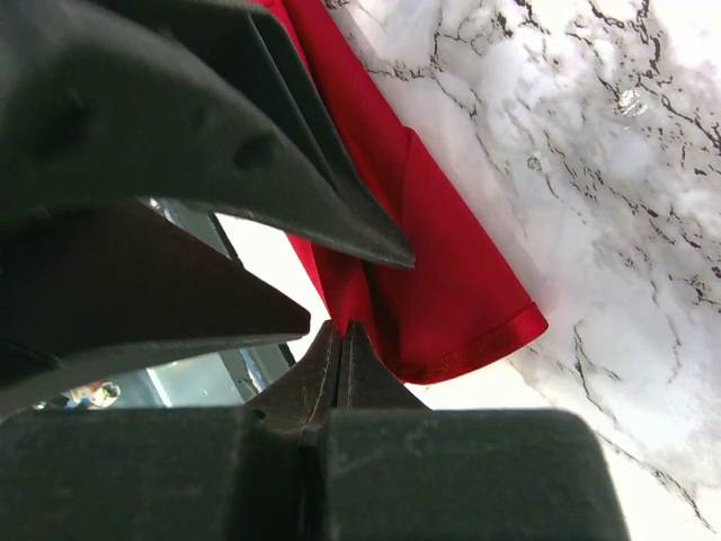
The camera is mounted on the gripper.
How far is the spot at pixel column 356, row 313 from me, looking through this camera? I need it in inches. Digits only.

5.9

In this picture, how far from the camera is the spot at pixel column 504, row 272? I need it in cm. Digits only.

13.9

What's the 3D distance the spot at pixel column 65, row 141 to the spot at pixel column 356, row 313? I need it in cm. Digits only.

11.4

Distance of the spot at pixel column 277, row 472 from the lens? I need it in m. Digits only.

0.047

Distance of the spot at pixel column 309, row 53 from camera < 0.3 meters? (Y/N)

Y

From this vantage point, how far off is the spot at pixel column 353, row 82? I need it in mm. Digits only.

152

